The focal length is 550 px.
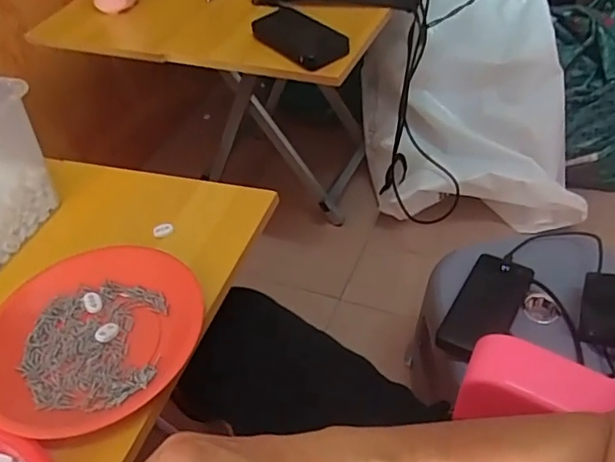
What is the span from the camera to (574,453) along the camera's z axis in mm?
324

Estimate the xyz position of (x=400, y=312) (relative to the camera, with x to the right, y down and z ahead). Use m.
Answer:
(0.183, 0.162, 1.069)

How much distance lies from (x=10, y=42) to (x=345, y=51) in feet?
2.109

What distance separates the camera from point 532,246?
0.727 m

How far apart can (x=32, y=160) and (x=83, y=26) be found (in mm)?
445

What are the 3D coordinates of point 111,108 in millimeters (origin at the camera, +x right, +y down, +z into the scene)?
(-407, -252, 1172)

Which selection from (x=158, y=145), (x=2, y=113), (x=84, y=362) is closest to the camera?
(x=84, y=362)

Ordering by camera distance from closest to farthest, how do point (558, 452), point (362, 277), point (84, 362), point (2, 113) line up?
point (558, 452) < point (84, 362) < point (2, 113) < point (362, 277)

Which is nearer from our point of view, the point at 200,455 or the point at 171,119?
the point at 200,455

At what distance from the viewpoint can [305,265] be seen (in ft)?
3.925

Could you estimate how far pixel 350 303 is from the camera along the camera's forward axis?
3.609ft

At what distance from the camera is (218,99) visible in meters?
1.131

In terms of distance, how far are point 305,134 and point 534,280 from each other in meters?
0.728

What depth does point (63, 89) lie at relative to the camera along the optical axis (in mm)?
1127

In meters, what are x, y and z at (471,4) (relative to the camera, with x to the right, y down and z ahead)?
(0.289, -0.395, 0.992)

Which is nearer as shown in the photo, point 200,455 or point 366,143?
point 200,455

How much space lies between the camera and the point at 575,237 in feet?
2.374

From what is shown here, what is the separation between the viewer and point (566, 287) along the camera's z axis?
702mm

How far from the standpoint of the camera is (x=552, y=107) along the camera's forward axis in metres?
1.057

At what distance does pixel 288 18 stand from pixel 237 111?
0.392 m

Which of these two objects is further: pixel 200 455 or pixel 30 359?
pixel 30 359

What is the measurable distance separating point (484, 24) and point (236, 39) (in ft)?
1.464

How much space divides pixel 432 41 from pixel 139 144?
26.25 inches
